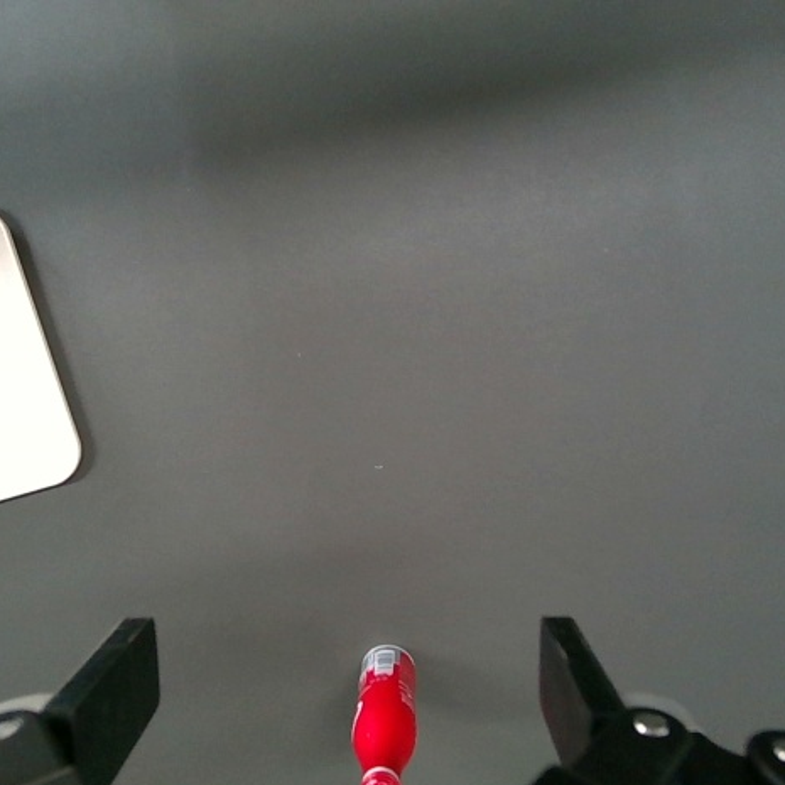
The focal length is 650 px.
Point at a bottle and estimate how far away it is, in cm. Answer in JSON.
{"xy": [384, 728], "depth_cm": 50.6}
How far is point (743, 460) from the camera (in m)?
0.61
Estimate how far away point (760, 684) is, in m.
0.63
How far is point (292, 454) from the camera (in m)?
0.61
